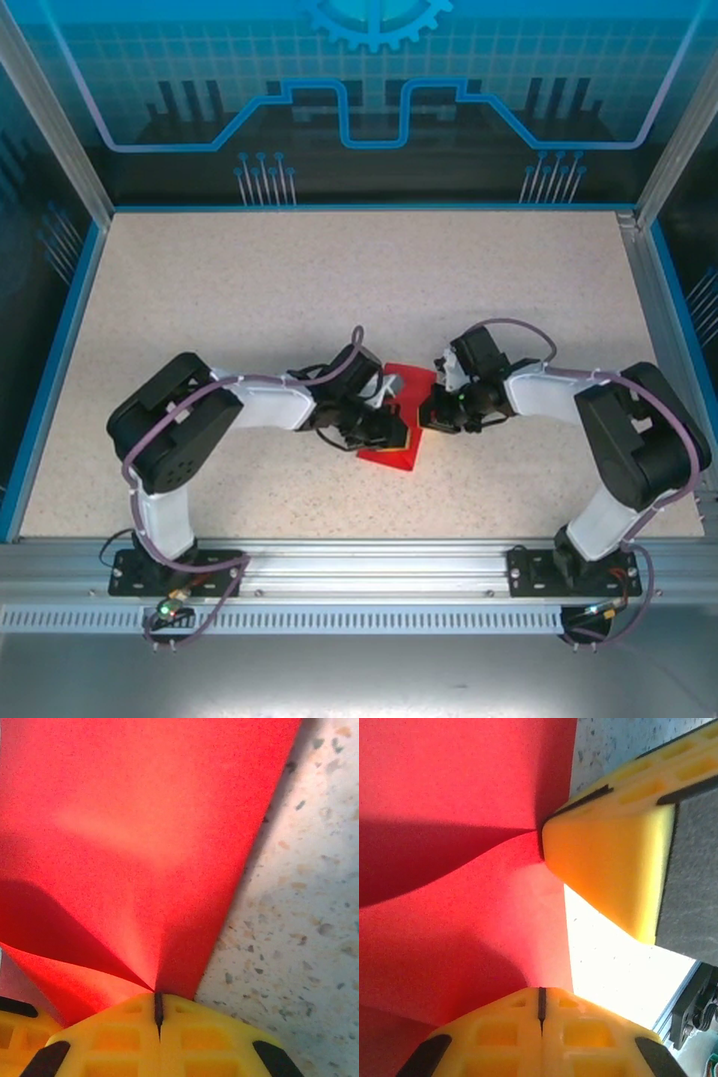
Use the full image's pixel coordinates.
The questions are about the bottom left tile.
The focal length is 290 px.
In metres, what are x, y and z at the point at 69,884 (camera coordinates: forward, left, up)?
(0.099, 0.038, 0.005)

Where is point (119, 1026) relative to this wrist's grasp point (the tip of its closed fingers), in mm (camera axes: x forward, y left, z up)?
(-23, 9, 5)

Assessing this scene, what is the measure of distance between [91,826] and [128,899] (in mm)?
25

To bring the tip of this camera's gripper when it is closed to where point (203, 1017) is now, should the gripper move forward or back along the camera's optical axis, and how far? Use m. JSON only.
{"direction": "back", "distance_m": 0.019}

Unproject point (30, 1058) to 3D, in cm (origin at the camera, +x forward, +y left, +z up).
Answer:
(10.0, 5.4, -5.8)

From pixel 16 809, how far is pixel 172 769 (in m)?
0.068

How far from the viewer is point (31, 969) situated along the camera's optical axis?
0.119m

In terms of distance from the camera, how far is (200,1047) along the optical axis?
0.072 m

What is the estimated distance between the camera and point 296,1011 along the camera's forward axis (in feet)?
0.228

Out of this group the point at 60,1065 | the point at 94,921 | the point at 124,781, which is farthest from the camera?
the point at 94,921

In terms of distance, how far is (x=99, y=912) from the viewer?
0.095 m

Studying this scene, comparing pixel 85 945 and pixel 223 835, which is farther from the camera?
pixel 85 945

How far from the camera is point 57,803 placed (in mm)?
90

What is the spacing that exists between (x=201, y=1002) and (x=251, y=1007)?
1.5 cm

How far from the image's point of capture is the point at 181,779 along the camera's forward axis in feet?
0.219

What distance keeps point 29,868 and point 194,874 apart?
0.072 metres

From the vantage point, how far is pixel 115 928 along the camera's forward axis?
9.2 centimetres

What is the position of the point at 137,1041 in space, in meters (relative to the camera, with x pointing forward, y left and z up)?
(0.067, 0.010, -0.034)

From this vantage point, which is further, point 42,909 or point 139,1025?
point 42,909

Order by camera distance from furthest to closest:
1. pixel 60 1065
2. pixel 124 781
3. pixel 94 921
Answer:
1. pixel 94 921
2. pixel 124 781
3. pixel 60 1065

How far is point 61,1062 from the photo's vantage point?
5.4cm

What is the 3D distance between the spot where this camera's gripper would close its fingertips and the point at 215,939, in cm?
3.4

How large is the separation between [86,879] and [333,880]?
7.0 centimetres

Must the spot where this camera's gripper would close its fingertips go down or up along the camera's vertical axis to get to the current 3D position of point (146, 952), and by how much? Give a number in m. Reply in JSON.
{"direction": "up", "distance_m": 0.019}

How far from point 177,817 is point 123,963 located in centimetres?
5.1

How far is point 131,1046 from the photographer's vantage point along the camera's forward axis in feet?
0.231

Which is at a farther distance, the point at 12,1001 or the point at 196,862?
the point at 12,1001
